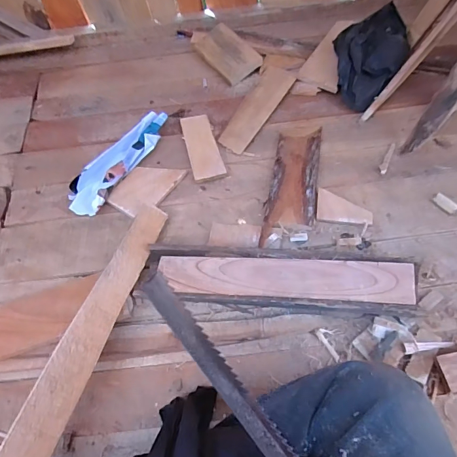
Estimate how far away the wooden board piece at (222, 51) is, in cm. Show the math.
Opposite edges: (195, 32), (244, 79)
Real span: about 15.9 cm
Span in pixels = sqrt((244 - 195)^2 + (79 - 32)^2) = 68 px
Focal length: about 400 px
Depth = focal length * real span / span in pixels = 400 * 15.9 / 68 = 93.5 cm
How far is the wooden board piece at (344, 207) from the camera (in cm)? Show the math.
Opposite edges: (316, 208), (372, 213)
Real span: about 9.9 cm
Span in pixels = sqrt((372 - 316)^2 + (213 - 208)^2) = 56 px
Depth = focal length * real span / span in pixels = 400 * 9.9 / 56 = 70.7 cm
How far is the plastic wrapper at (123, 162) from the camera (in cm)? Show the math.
Opposite edges: (161, 113), (72, 212)
Real span: about 26.4 cm
Span in pixels = sqrt((161 - 72)^2 + (212 - 113)^2) = 133 px
Depth = focal length * real span / span in pixels = 400 * 26.4 / 133 = 79.4 cm
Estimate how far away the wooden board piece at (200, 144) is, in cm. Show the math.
Opposite edges: (194, 116), (210, 179)
Real span: about 13.2 cm
Span in pixels = sqrt((210 - 194)^2 + (179 - 116)^2) = 65 px
Depth = focal length * real span / span in pixels = 400 * 13.2 / 65 = 81.2 cm
